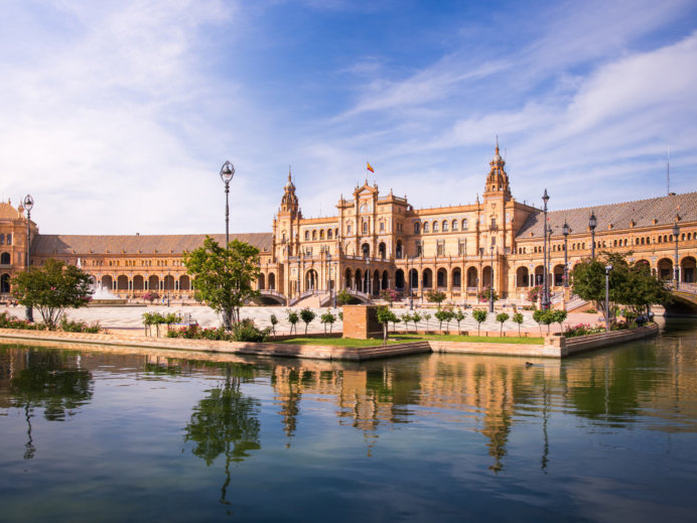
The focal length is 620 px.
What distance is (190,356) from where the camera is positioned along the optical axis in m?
25.6

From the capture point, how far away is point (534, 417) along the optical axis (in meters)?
13.7

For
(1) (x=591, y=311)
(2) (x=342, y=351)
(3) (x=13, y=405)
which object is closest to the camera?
(3) (x=13, y=405)

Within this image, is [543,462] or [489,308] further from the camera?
[489,308]

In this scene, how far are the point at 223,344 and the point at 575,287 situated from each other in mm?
25038

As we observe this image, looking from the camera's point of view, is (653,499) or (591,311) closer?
(653,499)

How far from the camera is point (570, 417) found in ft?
45.0

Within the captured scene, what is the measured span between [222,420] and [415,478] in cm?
541

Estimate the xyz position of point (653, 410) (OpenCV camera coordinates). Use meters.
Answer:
(7.12, 3.49, 14.46)

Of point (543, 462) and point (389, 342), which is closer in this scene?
point (543, 462)

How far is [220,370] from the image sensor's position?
2141 cm

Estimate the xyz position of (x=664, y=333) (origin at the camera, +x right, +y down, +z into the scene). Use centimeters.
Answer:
(2030, 460, 3978)

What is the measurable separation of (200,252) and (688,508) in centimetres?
2355

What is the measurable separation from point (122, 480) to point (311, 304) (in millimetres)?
64920

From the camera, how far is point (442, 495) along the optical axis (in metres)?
8.70

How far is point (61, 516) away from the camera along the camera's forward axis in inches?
312

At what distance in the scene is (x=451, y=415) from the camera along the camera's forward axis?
13753 mm

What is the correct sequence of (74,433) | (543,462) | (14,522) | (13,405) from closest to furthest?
1. (14,522)
2. (543,462)
3. (74,433)
4. (13,405)

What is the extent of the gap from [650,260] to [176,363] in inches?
2531

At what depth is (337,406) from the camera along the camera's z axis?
14.9 m

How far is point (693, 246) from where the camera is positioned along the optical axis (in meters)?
68.1

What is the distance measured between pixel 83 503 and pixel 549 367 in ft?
58.3

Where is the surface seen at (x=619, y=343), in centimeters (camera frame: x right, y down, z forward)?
(1379, 415, 3143)
